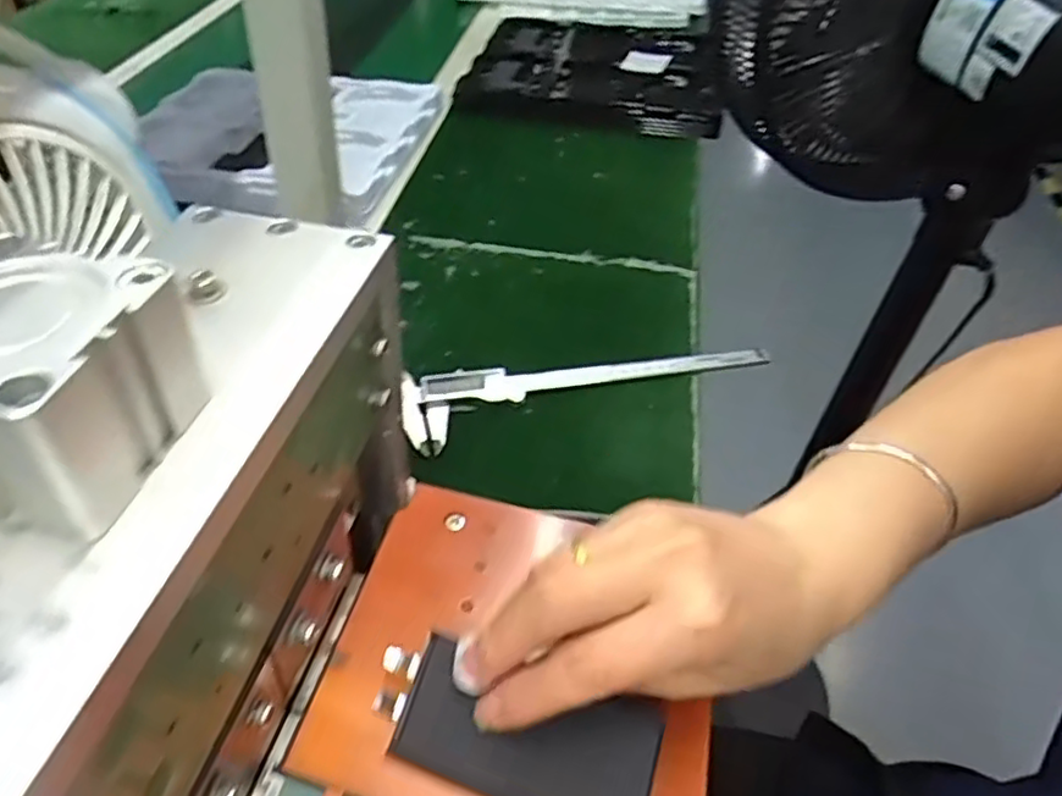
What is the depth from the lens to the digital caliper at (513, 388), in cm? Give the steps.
Edge pixels: (401, 390), (767, 362)
Actual span across the line of sight ≈ 27.1 cm
Span in the image = √((767 − 401)² + (390 − 362)²) = 367 px
Focal length ≈ 750 px
Distance = focal length × actual span / span in the image = 750 × 27.1 / 367 = 55.4 cm
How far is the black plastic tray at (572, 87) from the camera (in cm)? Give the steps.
Edge pixels: (456, 85), (721, 108)
Actual span across the line of sight ≈ 35.2 cm
Span in the image = √((721 − 456)² + (108 − 85)²) = 266 px
Distance = focal length × actual span / span in the image = 750 × 35.2 / 266 = 99.2 cm
